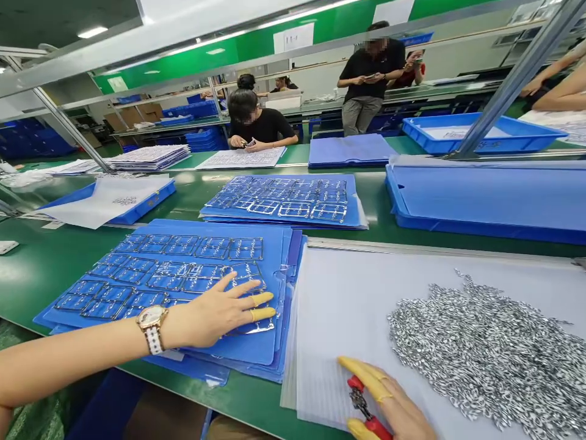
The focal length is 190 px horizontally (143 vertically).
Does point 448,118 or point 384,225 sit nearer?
point 384,225

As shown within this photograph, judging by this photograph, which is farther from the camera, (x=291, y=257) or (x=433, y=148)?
(x=433, y=148)

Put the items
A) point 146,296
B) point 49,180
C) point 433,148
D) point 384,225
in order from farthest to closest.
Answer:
point 49,180, point 433,148, point 384,225, point 146,296

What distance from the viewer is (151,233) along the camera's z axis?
1.664 ft

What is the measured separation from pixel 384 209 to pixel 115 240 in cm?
111.2

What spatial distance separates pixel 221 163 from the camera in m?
1.101

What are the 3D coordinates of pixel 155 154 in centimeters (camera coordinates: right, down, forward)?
(-94.1, -60.3, 110.8)

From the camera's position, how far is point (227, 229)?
53.6cm

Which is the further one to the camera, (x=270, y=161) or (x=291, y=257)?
(x=270, y=161)

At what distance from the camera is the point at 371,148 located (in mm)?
1032

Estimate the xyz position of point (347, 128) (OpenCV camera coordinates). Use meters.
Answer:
(0.593, -1.389, 2.380)

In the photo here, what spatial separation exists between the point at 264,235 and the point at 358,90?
2434mm

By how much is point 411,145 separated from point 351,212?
1018 millimetres

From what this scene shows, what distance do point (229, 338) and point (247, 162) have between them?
1.050m

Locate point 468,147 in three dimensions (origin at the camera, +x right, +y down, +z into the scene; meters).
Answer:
(0.660, -0.377, 0.939)

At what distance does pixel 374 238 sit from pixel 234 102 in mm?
1065

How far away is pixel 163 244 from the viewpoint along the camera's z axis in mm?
469

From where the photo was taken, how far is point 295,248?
1.632 ft

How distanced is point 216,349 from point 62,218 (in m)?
0.814

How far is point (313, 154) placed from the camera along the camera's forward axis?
3.476 feet

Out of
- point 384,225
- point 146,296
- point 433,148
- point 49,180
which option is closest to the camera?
point 146,296

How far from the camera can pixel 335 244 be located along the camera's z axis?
574 millimetres

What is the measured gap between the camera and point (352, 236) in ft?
2.077
